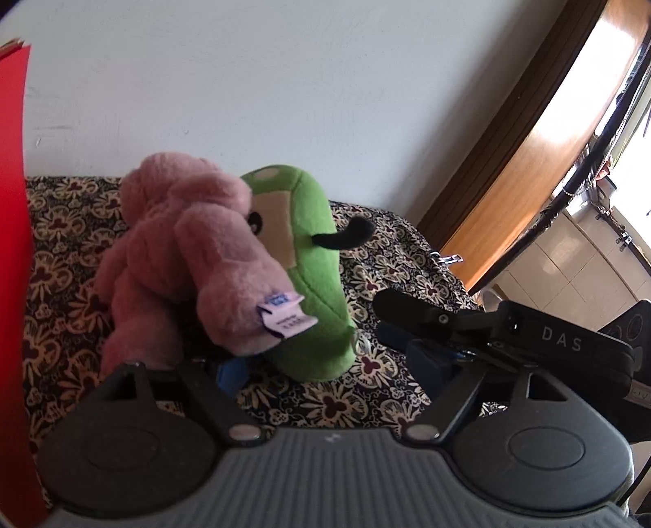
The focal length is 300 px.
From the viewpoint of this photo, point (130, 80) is 178 mm away.
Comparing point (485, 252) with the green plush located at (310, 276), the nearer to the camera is the green plush located at (310, 276).
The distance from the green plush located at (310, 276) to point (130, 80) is 224 mm.
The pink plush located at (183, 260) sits 124 mm from the camera.
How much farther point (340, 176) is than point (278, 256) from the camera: 213 mm.
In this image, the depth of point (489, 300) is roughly 1059 mm.
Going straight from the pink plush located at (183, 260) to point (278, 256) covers 46 mm.
